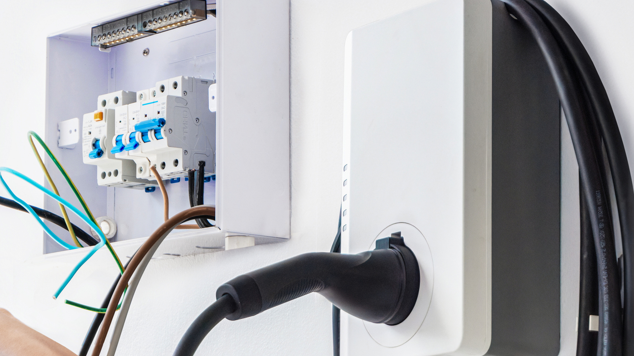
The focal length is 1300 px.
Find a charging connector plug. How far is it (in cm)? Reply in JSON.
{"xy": [334, 282], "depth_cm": 121.8}
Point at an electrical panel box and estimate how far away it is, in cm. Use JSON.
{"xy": [456, 185], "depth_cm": 120.0}
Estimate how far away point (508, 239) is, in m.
1.211
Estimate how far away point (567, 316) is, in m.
1.228
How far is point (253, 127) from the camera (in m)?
1.537
